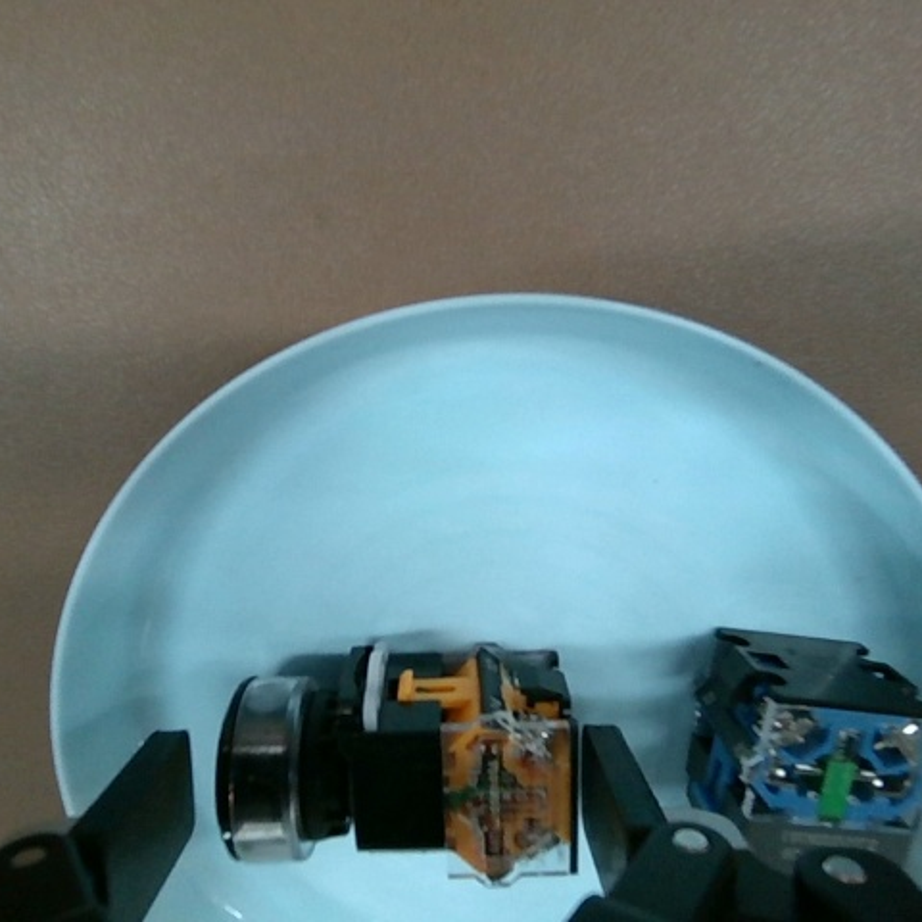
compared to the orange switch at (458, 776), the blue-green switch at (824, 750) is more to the right in this shot.
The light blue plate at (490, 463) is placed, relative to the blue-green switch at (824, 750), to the left in this shot.
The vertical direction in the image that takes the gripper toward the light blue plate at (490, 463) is up.
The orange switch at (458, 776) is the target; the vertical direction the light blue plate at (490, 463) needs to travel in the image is down.
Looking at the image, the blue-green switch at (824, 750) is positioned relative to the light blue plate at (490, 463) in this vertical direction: down.
